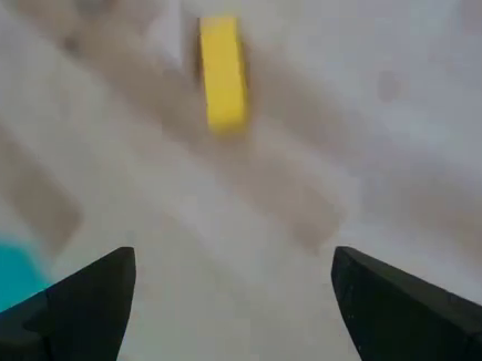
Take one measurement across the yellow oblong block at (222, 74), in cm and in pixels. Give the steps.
Actual span ≈ 2.7 cm
Edge pixels: (203, 76), (243, 72)
Span in the image = √((243 − 203)² + (76 − 72)²) = 40 px
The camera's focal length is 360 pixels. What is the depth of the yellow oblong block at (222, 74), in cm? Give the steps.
Depth = focal length × actual span / span in the image = 360 × 2.7 / 40 = 24.3 cm
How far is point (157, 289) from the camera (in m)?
0.25
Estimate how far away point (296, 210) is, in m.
0.22
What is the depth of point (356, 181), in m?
0.21
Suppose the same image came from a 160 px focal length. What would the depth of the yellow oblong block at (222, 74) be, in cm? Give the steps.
Depth = focal length × actual span / span in the image = 160 × 2.7 / 40 = 10.8 cm
